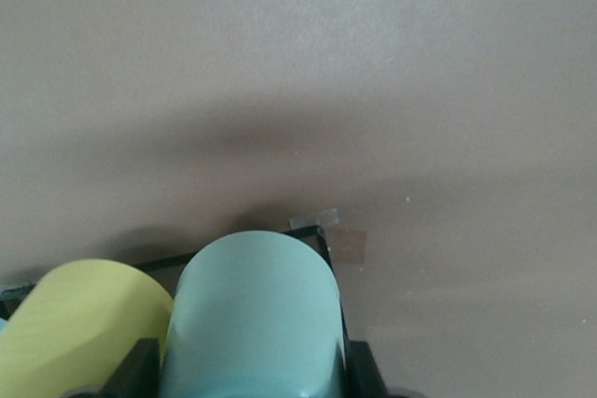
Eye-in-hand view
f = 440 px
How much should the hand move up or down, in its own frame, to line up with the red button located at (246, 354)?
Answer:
I don't see a red button.
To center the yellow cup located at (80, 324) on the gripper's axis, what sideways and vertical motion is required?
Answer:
Left: 2.7 in and up: 0.5 in.
